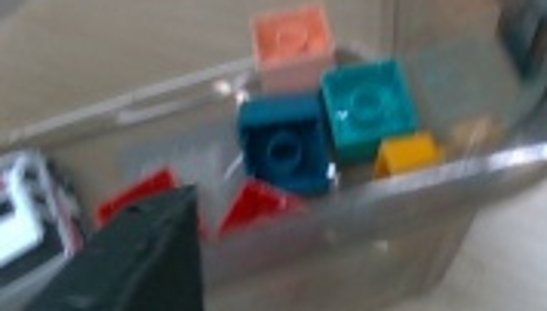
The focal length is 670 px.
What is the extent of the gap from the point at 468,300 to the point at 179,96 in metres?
0.153

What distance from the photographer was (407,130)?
25.2 centimetres

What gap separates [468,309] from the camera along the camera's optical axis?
9.40 inches

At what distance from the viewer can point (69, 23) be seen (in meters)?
0.339

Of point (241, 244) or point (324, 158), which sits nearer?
point (241, 244)

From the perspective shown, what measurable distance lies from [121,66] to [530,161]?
0.233 meters

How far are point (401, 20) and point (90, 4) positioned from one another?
16.4cm

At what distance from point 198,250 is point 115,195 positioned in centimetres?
19.0

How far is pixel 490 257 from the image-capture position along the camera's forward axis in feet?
0.810

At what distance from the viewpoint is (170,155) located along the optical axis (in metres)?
0.290

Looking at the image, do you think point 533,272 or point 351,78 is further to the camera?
point 351,78

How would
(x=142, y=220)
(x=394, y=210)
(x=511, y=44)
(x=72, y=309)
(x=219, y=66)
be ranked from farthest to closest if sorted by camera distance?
(x=219, y=66) > (x=511, y=44) > (x=394, y=210) > (x=142, y=220) > (x=72, y=309)

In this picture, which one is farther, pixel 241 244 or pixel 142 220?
pixel 241 244

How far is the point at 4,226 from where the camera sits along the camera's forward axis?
9.48 inches

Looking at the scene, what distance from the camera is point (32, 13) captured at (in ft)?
1.133

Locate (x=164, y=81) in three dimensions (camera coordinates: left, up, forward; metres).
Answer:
(0.048, 0.033, 0.312)

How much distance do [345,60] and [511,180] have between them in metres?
0.182

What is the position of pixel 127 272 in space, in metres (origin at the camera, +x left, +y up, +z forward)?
(0.017, -0.014, 0.080)

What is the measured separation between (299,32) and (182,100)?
0.204ft

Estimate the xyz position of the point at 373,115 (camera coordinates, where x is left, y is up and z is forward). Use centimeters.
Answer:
(-3.9, 1.5, 25.6)

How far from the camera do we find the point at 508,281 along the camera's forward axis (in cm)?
24.1

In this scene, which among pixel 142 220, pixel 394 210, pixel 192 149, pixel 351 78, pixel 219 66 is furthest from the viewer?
pixel 219 66

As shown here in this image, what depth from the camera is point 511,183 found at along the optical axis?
125 millimetres
